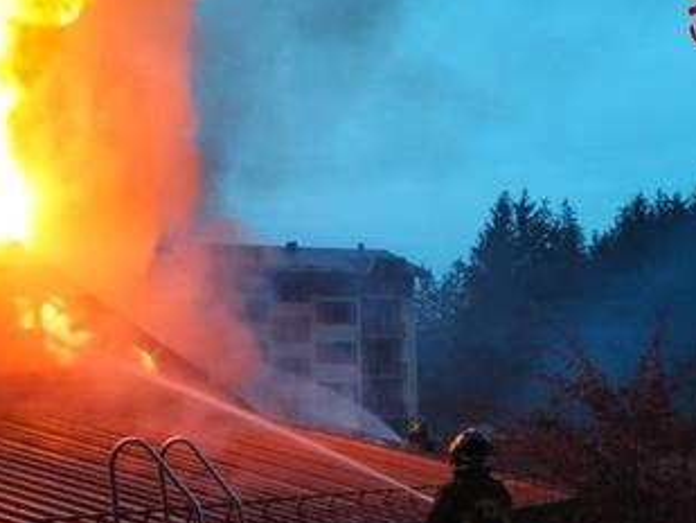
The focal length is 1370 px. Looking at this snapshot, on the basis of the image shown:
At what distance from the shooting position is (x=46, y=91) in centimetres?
1570

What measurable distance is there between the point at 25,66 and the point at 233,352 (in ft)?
30.1

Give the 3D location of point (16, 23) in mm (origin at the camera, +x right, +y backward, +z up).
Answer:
(-3617, -14752, 2607)

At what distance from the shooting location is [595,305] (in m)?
63.0

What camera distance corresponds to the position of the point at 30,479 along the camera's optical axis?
10179 millimetres

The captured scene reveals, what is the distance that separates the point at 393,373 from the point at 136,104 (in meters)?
34.1

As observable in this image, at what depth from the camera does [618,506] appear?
16.6m

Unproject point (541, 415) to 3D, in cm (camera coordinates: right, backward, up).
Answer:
(245, -1788, -197)

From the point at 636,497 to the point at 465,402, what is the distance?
129 feet

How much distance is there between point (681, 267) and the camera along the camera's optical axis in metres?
64.3

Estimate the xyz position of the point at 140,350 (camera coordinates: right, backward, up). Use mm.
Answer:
(-2366, -15544, -1019)

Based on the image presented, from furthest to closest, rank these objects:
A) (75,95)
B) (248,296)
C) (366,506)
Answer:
(248,296) → (75,95) → (366,506)

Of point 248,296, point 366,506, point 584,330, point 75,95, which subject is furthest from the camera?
point 584,330

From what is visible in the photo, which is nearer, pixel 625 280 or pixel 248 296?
pixel 248 296

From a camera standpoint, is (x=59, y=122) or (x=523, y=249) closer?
(x=59, y=122)

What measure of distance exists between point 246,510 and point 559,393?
8990 mm

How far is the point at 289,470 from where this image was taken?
1206 centimetres

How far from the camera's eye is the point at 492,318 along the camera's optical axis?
63.5 meters

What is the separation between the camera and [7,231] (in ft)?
51.6

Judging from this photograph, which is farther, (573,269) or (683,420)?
(573,269)

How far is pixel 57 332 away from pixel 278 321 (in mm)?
31941

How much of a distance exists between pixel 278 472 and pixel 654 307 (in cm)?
5076

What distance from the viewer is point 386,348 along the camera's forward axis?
51594 millimetres
